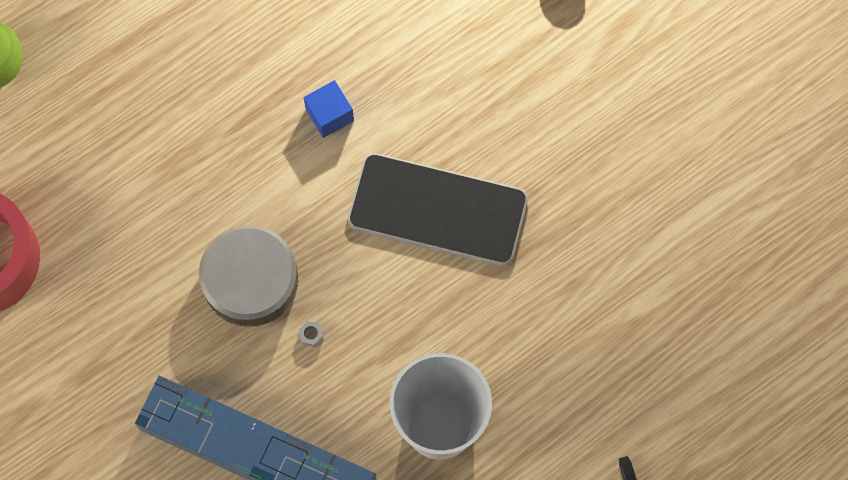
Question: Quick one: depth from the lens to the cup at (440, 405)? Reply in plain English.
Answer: About 1.68 m from the camera.

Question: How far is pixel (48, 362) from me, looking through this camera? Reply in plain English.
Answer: About 1.70 m from the camera.

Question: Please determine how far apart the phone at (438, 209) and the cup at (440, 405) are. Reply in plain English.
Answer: approx 0.18 m

